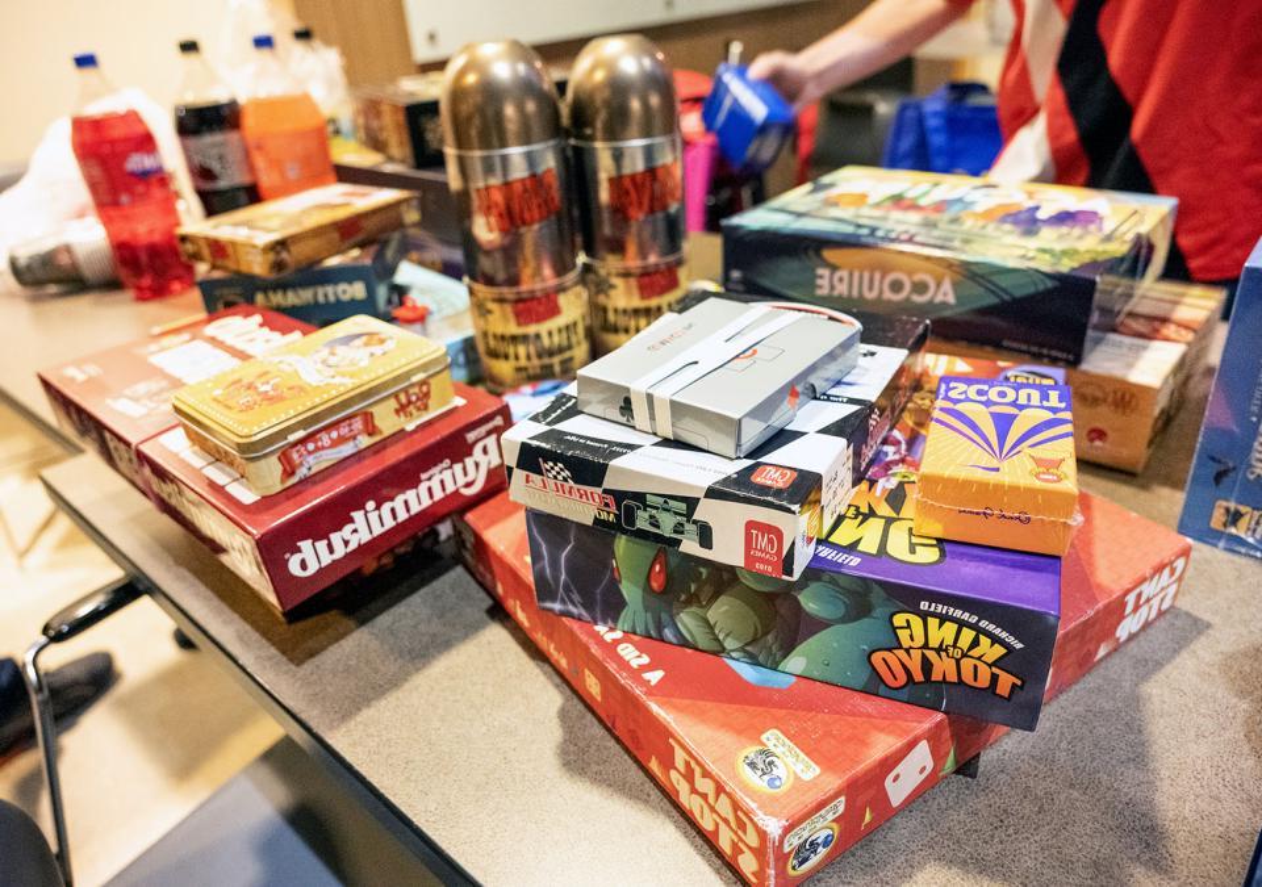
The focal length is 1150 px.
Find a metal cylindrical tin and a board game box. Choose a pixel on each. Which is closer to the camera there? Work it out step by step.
Metal cylindrical tin: pixel (508, 164), depth ≈ 79.5 cm
Board game box: pixel (839, 598), depth ≈ 59.0 cm
Depths: 59.0 < 79.5
Closer: board game box
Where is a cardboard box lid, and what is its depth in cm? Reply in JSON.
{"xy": [314, 485], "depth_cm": 69.3}
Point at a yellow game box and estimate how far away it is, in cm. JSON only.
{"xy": [316, 401], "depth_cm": 70.0}
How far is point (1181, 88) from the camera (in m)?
0.99
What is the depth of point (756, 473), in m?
0.58
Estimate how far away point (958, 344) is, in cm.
84.2
